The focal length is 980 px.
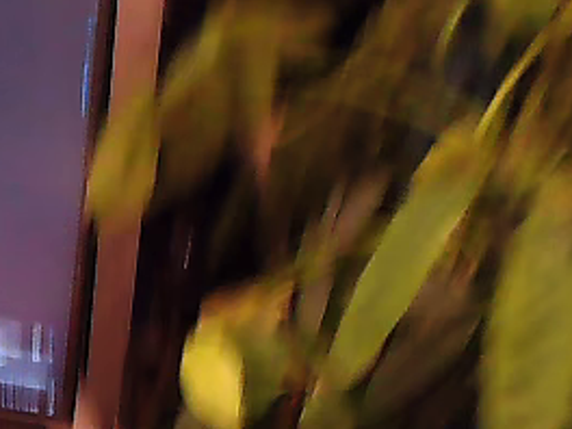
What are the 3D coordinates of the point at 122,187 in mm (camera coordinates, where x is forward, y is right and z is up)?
(487, -81, 14)

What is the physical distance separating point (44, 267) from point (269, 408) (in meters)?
0.136

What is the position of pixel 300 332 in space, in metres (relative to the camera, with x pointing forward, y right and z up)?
(0.489, 0.007, -0.059)

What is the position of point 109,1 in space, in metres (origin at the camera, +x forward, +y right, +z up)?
(0.458, -0.082, 0.099)

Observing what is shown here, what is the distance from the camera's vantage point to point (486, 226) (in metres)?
0.459

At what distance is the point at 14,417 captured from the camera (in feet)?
1.690

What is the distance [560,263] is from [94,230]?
270 mm

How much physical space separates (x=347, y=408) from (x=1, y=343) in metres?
0.184

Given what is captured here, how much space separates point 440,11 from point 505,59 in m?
0.044

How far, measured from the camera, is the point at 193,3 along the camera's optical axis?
553 millimetres

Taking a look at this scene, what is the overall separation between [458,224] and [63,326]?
0.880ft

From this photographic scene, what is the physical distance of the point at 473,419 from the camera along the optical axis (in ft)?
1.666

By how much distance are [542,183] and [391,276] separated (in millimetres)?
53

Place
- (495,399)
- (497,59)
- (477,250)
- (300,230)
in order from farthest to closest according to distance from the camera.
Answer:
(300,230) > (497,59) > (477,250) > (495,399)

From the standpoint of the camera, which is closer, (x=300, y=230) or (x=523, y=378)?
(x=523, y=378)

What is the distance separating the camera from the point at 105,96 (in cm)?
47.2

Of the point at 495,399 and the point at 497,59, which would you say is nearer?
the point at 495,399

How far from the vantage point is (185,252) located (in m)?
0.598

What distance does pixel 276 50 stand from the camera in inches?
20.13

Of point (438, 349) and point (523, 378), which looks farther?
point (438, 349)

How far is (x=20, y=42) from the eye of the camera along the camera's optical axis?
0.460 metres

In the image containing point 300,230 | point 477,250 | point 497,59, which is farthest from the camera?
point 300,230

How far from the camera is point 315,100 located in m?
0.551
